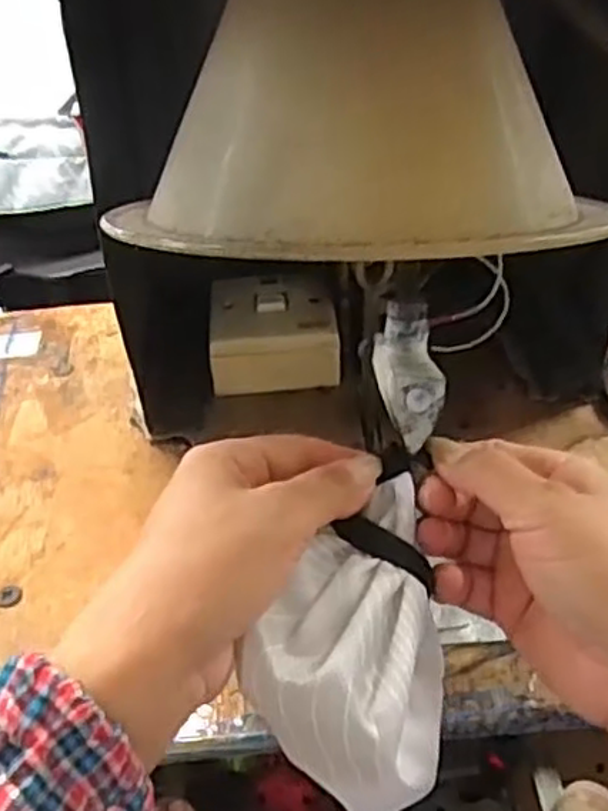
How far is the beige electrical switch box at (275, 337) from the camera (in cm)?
58.7
